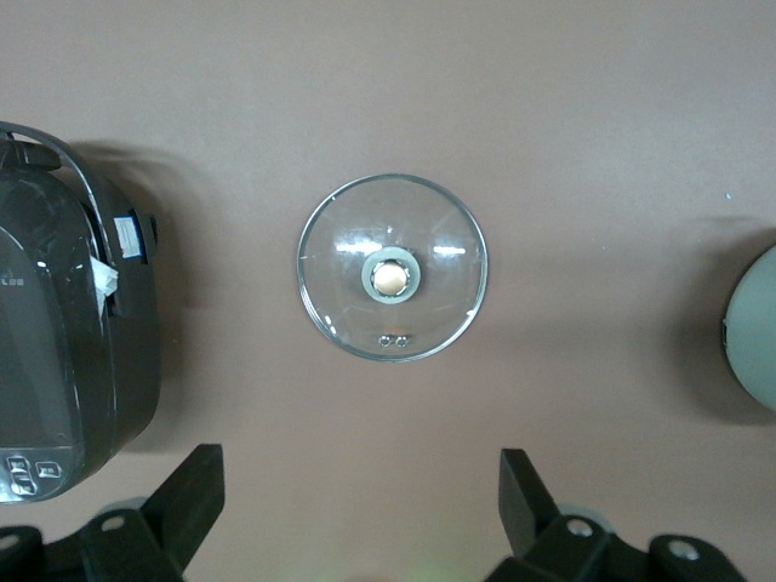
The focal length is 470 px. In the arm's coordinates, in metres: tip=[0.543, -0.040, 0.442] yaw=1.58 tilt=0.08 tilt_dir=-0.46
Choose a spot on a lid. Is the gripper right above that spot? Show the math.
Lid: pixel (392, 260)
Where the gripper would land: (394, 296)
Gap right in the picture ≈ -0.002 m
Gap up in the picture ≈ 0.043 m
Picture right, in the arm's axes = (cos(yaw), sin(yaw)) = (cos(1.58), sin(1.58)) = (-0.009, 1.000)
Picture up, in the arm's axes = (-sin(yaw), cos(yaw)) = (-1.000, -0.009)
Move = gap right × picture right + gap up × picture up = -0.002 × (-0.009, 1.000) + 0.043 × (-1.000, -0.009) = (-0.043, -0.002) m
Goal = tip + move = (0.543, -0.040) + (-0.043, -0.002) = (0.500, -0.042) m
Distance to move = √((-0.043)² + (-0.002)²) = 0.043 m
Lined up (within 0.02 m)? 0.043 ≥ 0.02, so no
